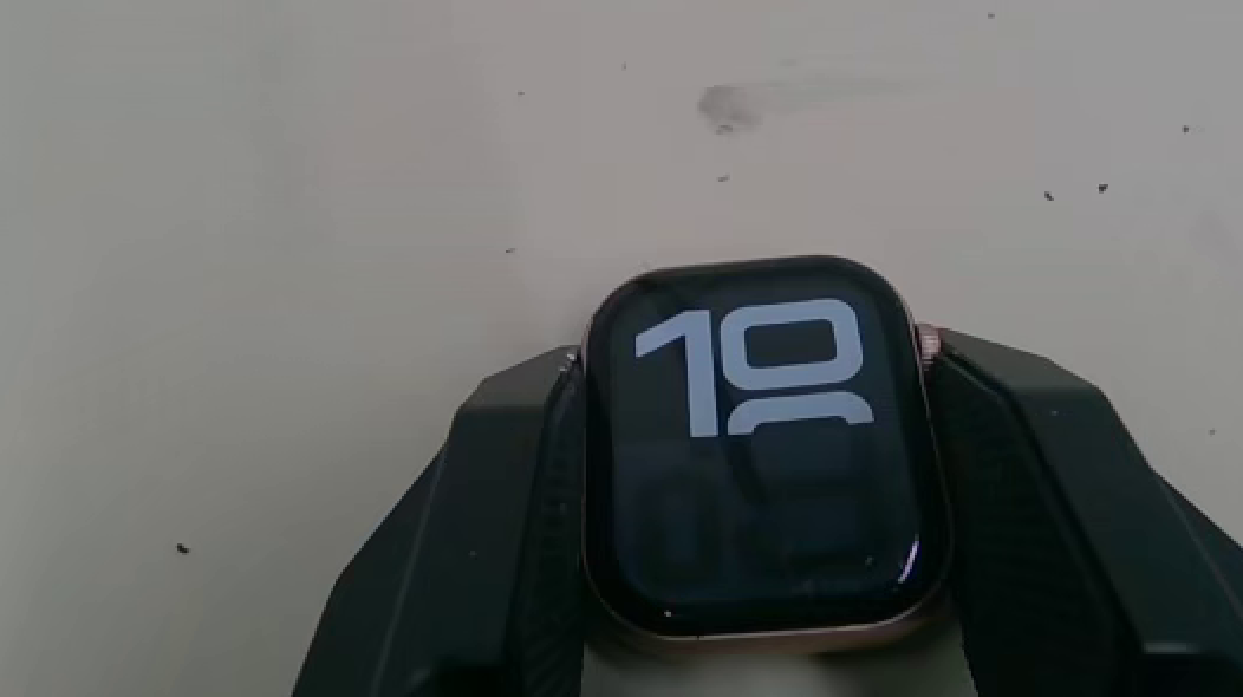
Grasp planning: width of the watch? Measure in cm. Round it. roughly 3 centimetres
